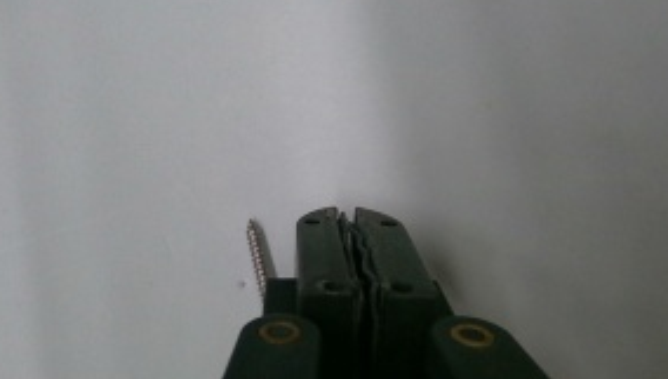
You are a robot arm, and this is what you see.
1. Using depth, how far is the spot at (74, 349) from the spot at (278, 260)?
2 in.
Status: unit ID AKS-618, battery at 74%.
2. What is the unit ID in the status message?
The unit ID is AKS-618.
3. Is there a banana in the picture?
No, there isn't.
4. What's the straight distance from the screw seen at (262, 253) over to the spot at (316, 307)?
2 in.
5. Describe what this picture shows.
A dark gripper with two jaws close together is over a plain, pale surface, with a small metal screw lying just to the left of the jaws.
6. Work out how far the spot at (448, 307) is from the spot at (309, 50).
3 in.
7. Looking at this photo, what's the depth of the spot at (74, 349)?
5 in.
